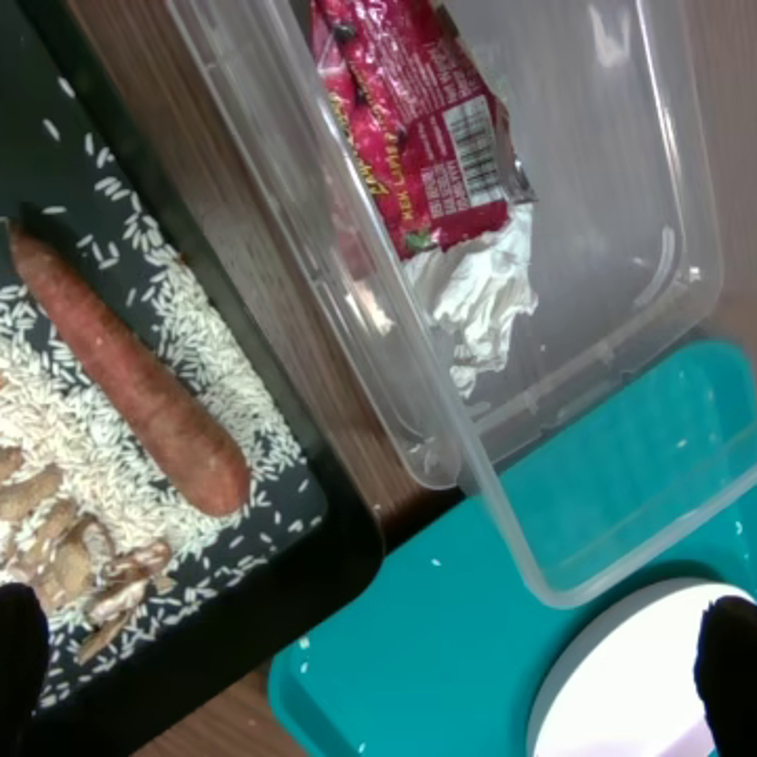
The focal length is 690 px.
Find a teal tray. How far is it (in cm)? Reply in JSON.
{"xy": [406, 682], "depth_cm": 36.5}
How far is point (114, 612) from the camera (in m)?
0.28
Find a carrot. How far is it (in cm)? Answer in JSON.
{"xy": [192, 448], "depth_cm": 24.6}
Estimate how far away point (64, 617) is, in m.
0.27
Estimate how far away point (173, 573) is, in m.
0.29
